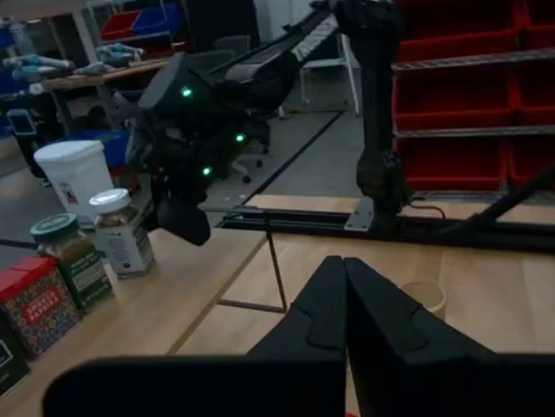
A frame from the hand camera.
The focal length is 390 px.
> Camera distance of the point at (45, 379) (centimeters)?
37cm
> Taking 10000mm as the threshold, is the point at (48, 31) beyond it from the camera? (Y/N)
N
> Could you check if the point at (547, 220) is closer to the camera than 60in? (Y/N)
Y
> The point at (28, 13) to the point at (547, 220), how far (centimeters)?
670cm
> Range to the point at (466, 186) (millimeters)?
1907mm
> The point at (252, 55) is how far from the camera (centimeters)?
51cm
